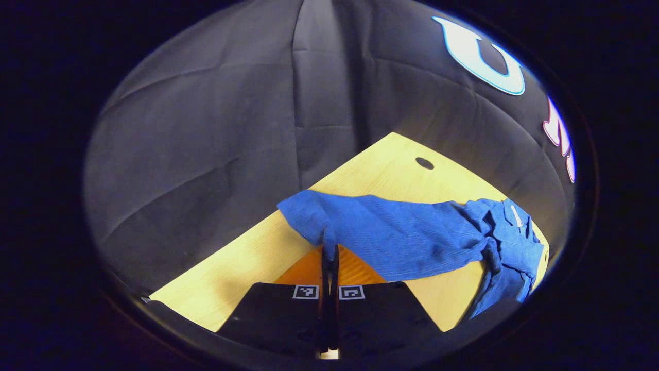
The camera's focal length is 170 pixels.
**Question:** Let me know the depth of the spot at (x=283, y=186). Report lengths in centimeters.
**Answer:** 66.4 centimeters

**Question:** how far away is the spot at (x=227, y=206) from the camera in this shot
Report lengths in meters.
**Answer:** 0.505 meters

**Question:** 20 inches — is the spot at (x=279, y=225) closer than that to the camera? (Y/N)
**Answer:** Y

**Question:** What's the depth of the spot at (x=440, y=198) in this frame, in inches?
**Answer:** 10.7 inches

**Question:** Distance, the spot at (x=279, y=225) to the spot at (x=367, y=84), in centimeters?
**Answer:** 56.8 centimeters

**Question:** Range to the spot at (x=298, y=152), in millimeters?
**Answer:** 637 millimeters

